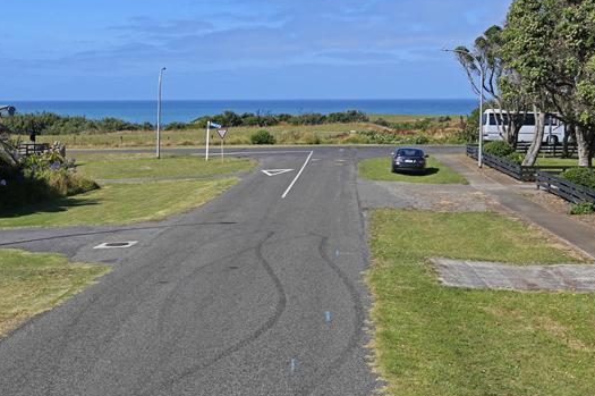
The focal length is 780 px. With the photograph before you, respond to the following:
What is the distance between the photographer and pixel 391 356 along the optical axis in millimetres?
11287

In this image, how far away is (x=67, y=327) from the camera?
12.7 m

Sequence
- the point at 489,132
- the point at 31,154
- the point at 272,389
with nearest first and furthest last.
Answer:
the point at 272,389
the point at 31,154
the point at 489,132

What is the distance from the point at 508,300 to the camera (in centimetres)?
1558

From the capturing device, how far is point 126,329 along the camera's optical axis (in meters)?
12.6

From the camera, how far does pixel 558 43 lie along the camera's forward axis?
2548 cm

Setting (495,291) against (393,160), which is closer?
(495,291)

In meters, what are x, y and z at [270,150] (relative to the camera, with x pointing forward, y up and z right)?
(65.72, 4.00, -2.30)

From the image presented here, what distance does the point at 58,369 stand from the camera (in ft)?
34.5

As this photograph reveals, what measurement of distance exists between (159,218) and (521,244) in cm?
1218

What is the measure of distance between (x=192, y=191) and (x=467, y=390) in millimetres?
27870

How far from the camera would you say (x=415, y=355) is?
11.4 m

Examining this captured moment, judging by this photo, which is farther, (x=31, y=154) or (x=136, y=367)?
(x=31, y=154)

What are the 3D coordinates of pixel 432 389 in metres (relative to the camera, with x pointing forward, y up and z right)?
(9.89, -2.37, 1.66)

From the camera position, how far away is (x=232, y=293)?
15.3 m

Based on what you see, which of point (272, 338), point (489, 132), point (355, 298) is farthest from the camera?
point (489, 132)

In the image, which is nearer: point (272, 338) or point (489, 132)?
point (272, 338)

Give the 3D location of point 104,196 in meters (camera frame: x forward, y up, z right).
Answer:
(35.99, 0.05, -8.96)

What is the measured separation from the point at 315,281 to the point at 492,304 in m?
3.60

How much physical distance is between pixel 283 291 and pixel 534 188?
24.3 meters

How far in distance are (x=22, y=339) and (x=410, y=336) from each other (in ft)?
19.9

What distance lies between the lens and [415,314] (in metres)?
13.9

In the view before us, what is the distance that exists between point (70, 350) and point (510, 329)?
710 cm
